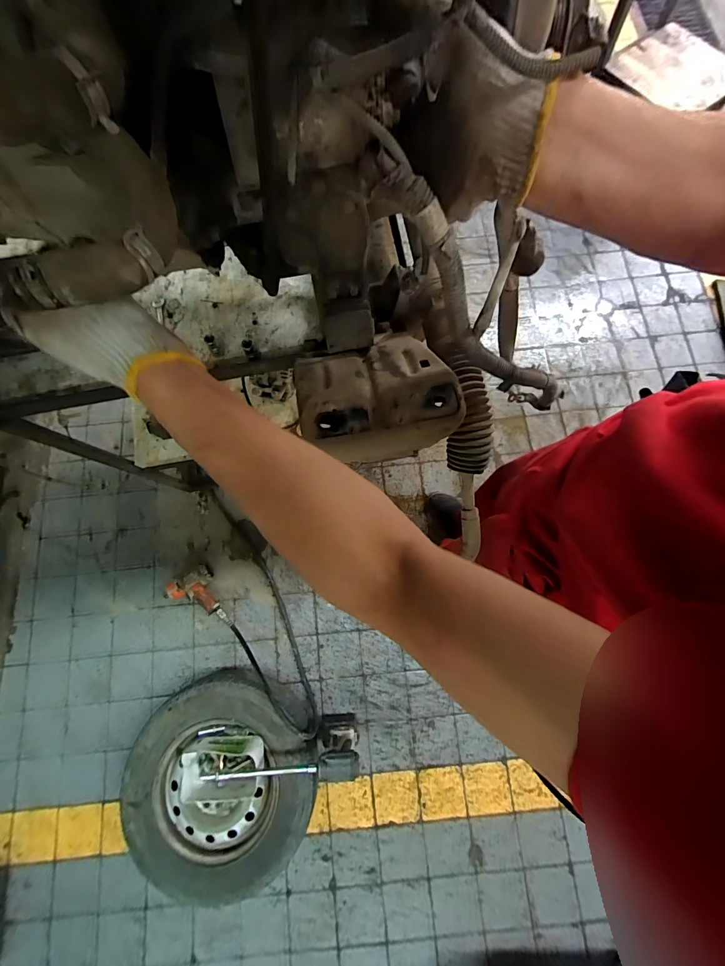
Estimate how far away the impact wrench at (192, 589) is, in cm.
131.7
